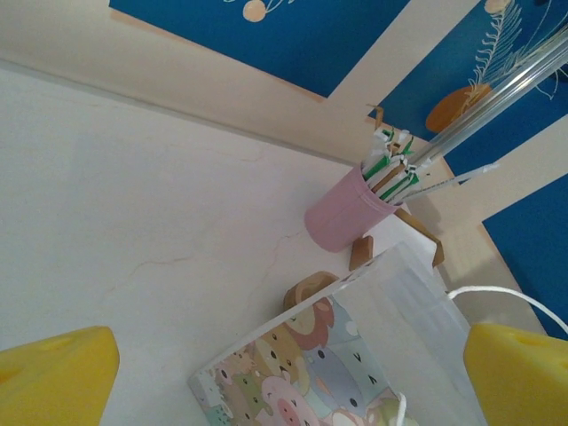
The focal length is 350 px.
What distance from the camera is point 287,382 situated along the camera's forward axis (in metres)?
0.269

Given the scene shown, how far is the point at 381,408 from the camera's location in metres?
0.212

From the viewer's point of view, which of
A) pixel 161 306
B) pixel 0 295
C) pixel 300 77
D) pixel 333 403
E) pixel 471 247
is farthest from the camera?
pixel 471 247

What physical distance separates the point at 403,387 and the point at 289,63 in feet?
1.783

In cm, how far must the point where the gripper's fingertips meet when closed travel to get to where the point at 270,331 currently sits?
18.5

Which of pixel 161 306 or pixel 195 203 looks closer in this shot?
pixel 161 306

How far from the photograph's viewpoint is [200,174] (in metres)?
0.586

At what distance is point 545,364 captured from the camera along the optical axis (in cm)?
6.7

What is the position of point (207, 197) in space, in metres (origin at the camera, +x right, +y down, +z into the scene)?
(-0.125, -0.024, 0.567)

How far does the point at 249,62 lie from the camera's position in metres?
0.614

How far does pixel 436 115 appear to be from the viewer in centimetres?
85.9

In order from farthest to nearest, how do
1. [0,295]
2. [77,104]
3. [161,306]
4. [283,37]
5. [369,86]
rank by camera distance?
[369,86], [283,37], [77,104], [161,306], [0,295]

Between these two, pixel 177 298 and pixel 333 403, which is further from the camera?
pixel 177 298

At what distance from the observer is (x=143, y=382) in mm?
373

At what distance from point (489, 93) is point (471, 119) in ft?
0.227

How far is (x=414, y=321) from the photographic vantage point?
31.5cm

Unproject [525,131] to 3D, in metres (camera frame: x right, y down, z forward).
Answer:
(0.555, -0.186, 0.793)

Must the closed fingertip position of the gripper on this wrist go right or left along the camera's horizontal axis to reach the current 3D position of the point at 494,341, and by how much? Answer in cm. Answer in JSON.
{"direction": "right", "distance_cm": 4.8}

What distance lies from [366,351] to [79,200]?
40.3cm

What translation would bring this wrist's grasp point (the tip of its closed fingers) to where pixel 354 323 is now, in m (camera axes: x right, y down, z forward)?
(0.042, 0.034, 0.122)

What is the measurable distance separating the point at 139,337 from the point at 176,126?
371mm

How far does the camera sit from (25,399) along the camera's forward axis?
0.064 m

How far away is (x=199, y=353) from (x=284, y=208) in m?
0.314

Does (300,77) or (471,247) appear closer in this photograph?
(300,77)

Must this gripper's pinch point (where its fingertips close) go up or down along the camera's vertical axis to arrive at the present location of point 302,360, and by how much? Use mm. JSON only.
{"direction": "down", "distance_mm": 72}

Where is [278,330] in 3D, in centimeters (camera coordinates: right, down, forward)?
(-0.5, 8.9, 26.3)

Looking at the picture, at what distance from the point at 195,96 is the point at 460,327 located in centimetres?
56.8
